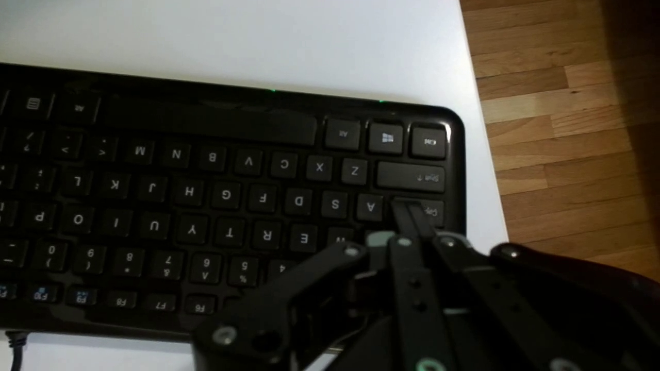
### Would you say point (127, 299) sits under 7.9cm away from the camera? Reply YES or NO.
NO

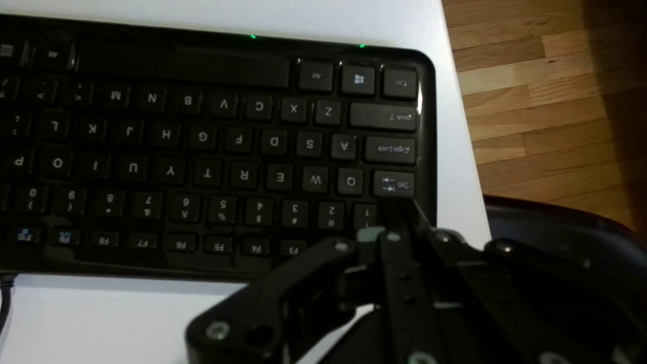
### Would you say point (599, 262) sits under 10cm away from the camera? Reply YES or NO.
NO

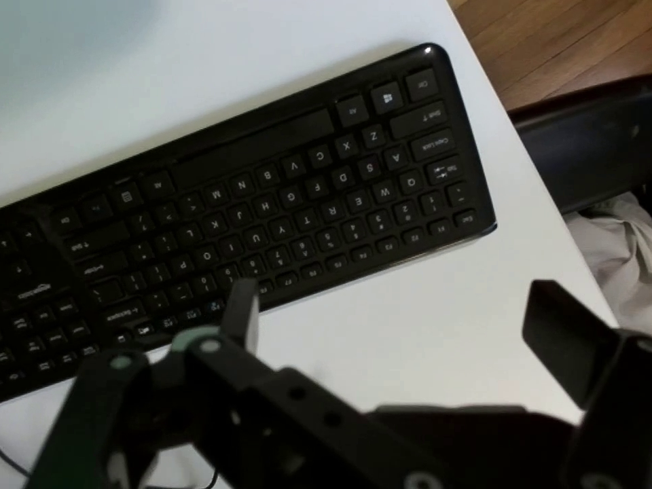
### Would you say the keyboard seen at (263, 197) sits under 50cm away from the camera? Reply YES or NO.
YES

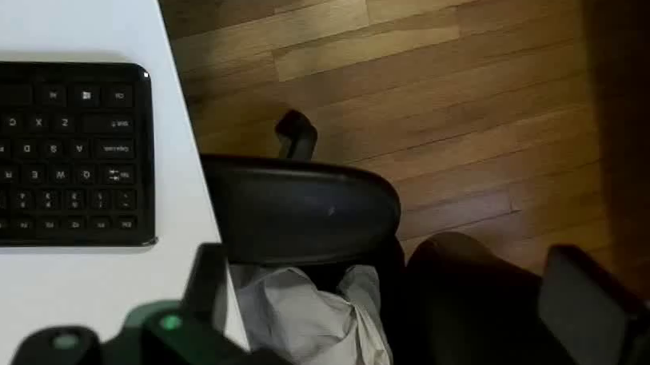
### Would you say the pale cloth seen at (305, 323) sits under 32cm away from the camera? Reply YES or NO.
NO

